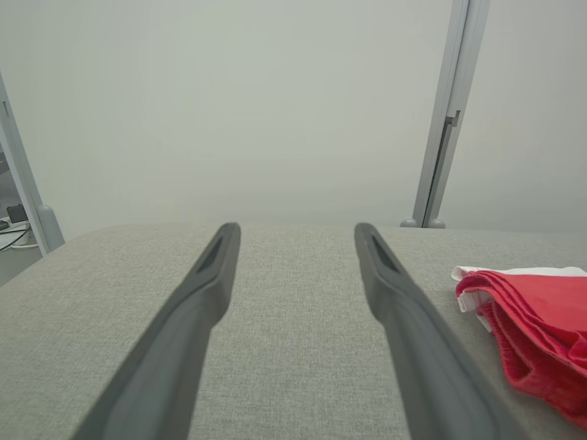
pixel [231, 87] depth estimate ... 64.8 centimetres
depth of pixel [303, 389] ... 21.8 centimetres
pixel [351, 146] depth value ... 68.3 centimetres
